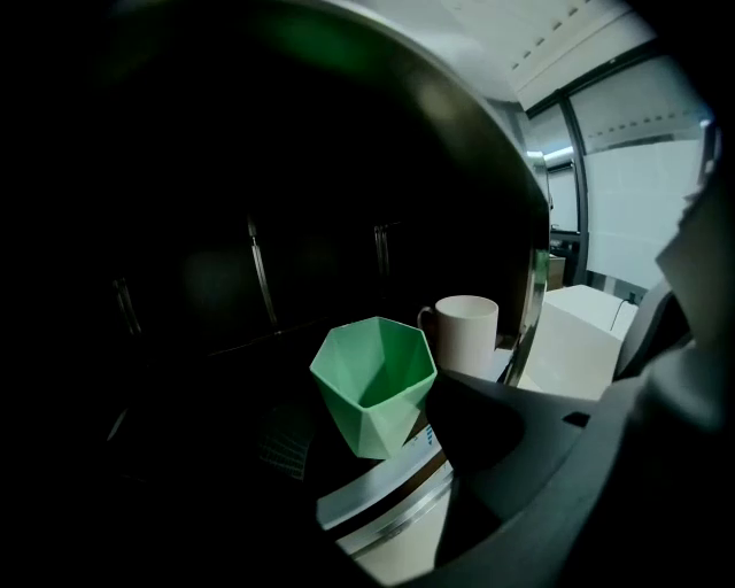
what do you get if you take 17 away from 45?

taking 17 away from 45 leaves 28.

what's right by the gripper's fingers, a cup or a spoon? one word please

cup

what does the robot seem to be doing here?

it seems to be moving cups into or out of a dark drum-like space.

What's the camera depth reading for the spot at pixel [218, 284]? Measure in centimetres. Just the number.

32.5

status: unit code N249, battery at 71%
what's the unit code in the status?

it's N249

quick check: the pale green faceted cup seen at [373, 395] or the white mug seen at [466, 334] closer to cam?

pale green faceted cup

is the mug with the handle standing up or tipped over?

standing upright

